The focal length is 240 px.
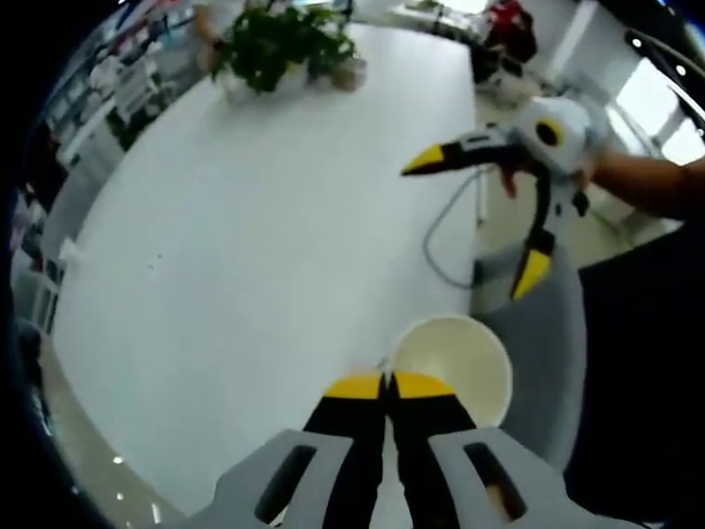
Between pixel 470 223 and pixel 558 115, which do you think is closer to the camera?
pixel 558 115

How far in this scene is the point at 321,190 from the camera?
1.478 feet

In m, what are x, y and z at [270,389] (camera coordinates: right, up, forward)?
(-0.126, -0.182, 0.315)

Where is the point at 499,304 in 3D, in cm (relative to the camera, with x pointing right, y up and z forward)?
(24.6, -6.7, 35.4)

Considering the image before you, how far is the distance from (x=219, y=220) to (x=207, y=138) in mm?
329

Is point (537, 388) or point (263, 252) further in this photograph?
point (263, 252)

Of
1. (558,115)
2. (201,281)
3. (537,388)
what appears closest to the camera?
(558,115)

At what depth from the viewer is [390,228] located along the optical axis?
418 millimetres

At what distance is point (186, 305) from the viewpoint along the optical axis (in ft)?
1.187

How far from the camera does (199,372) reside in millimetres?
319

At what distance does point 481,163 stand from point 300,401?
1.259ft

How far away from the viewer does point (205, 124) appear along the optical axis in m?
0.572

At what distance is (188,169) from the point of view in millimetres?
492

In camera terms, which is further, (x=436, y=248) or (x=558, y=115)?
(x=436, y=248)

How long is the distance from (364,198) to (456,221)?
17.9cm

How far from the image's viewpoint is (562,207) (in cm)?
16.4

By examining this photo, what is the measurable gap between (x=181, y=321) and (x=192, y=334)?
0.037m

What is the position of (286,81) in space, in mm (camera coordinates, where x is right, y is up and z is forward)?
(-208, 526, 543)

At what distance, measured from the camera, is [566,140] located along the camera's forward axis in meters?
0.126

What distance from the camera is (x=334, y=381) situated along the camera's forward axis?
322 mm

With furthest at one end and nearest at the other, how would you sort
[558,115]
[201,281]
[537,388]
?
1. [201,281]
2. [537,388]
3. [558,115]

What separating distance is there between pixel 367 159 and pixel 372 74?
49.5 centimetres

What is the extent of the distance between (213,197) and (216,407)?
405mm
